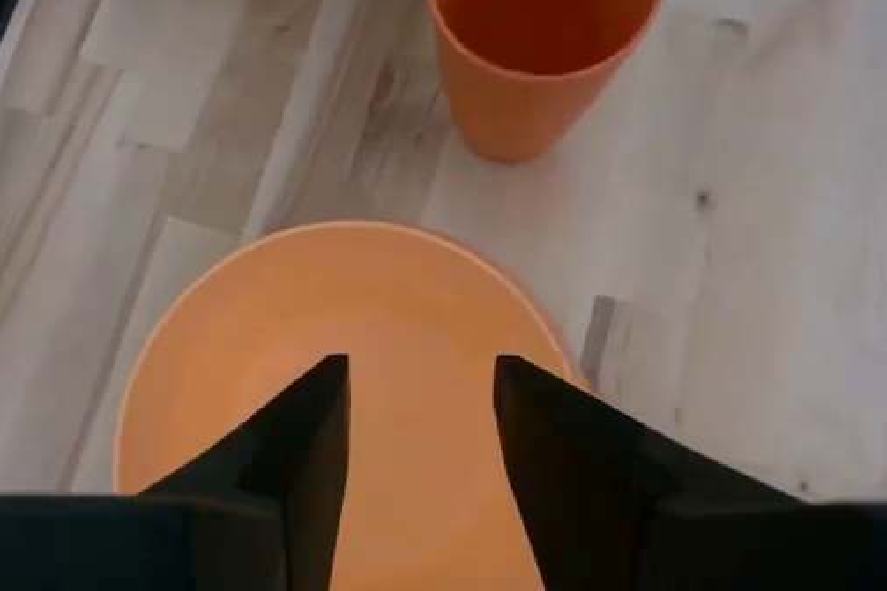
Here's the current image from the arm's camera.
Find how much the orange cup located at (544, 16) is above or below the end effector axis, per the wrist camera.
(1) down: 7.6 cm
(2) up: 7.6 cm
2
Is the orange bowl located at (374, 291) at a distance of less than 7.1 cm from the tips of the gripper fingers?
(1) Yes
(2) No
2
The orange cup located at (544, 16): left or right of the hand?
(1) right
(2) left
1
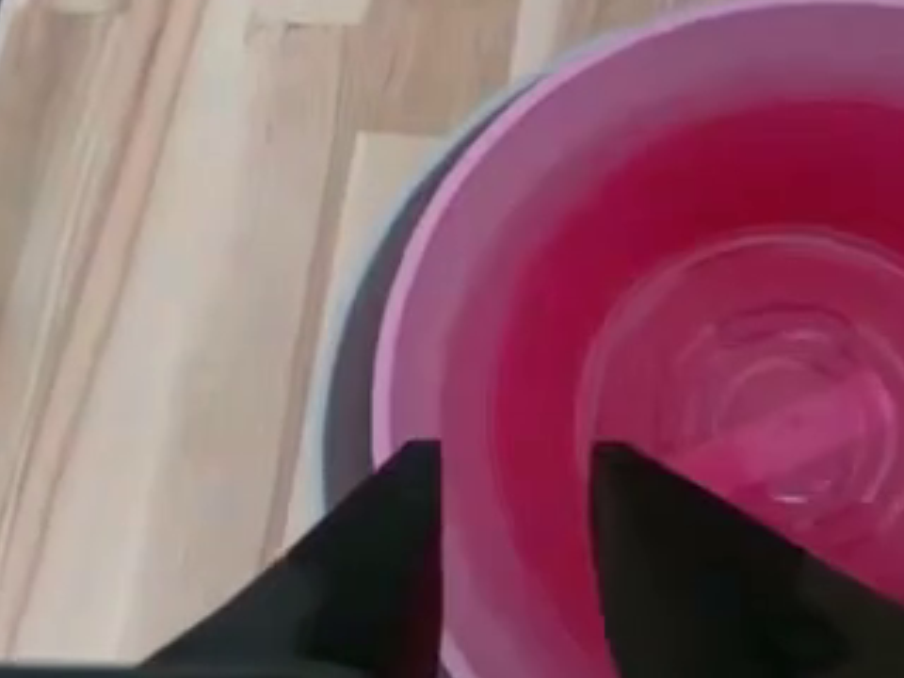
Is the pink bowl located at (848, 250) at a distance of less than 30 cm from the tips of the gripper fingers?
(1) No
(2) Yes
2
